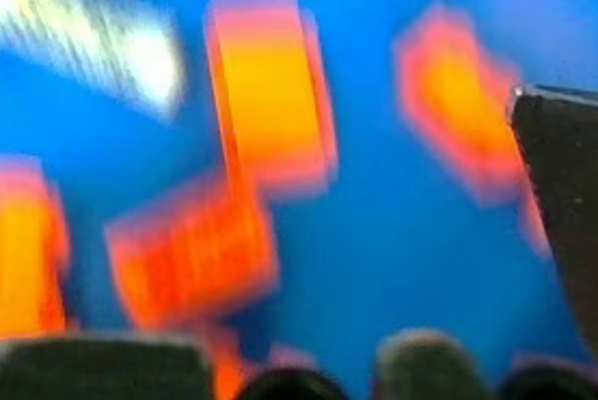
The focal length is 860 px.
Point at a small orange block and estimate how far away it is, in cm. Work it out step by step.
Position in the image: (262, 42)
Endpoints: (217, 101), (324, 85)
Apparent size = sqrt((324 - 217)**2 + (101 - 85)**2) = 108 px
Physical size ~ 2.5 cm
Depth = focal length * physical size / apparent size = 860 * 2.5 / 108 = 19.9 cm
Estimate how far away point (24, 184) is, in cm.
17.5
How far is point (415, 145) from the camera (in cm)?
19.0
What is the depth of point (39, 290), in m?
0.162
